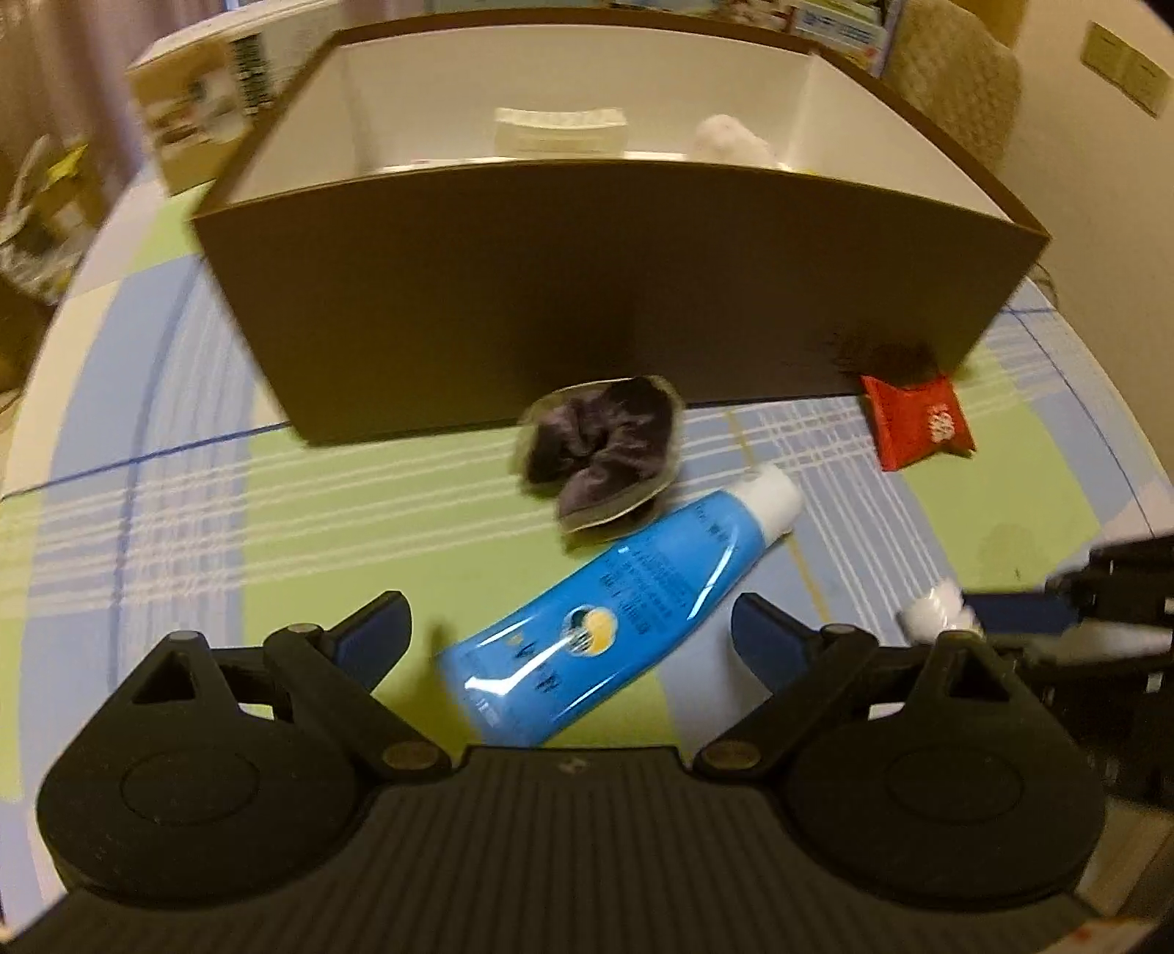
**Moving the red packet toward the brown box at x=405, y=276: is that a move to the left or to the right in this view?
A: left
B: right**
A

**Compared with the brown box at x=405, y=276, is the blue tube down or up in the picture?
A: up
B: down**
B

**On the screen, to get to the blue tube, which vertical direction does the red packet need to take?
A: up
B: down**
B

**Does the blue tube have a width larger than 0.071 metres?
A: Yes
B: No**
B

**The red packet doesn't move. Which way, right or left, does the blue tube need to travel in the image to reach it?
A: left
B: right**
B

